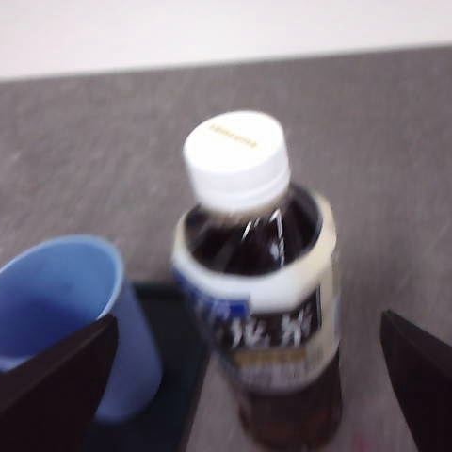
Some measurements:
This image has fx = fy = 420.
Query: Looking from the camera, on which side of the bottle at (254, 251) would you find the blue cup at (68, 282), left or right?
Result: left
Query: A laser rangefinder at the camera fires one pulse that strikes both the bottle at (254, 251) and the blue cup. Does the reflection off the bottle at (254, 251) come back earlier?
Result: yes
Query: If my eyes are on the blue cup and I'm where the camera is, should I glance left or right to spot the bottle at (254, 251)?
Result: right
Query: Is it false that the white cap at (235, 151) is closer to the camera than the blue cup?
Result: no
